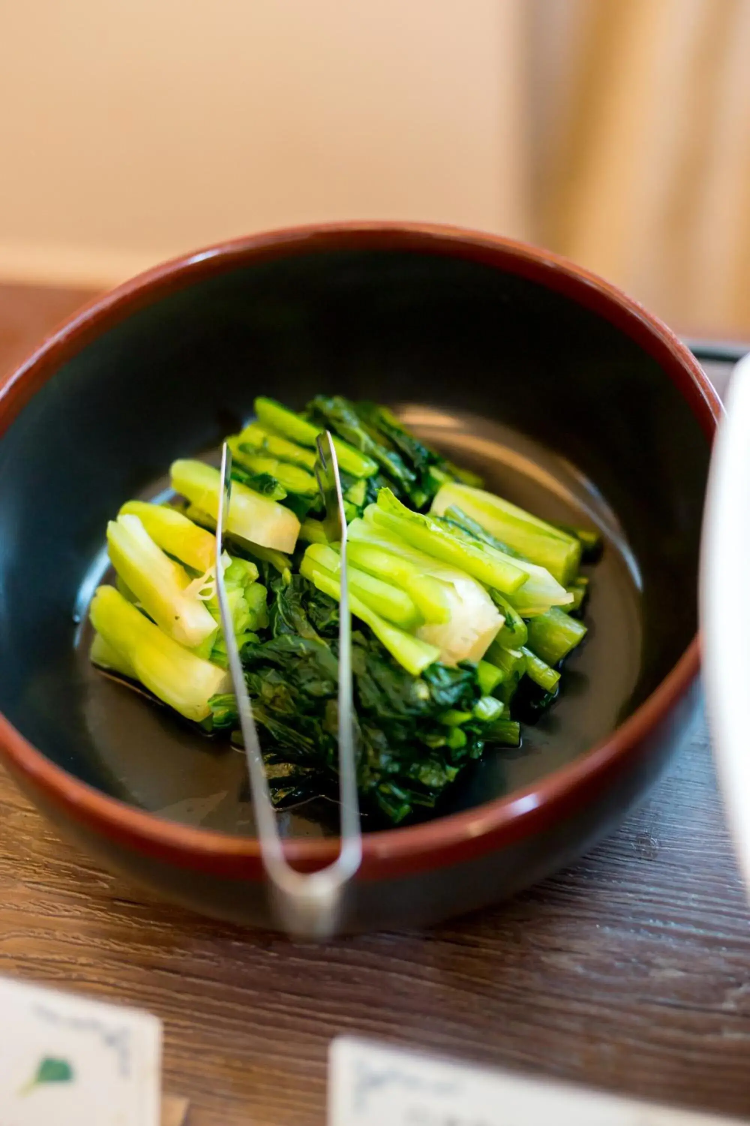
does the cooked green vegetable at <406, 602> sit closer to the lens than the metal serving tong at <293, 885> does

no

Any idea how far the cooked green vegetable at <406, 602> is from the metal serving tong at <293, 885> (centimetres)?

Somewhere around 10.8 cm.

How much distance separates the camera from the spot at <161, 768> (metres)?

Roughly 0.383 m.

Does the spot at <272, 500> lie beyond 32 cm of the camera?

yes

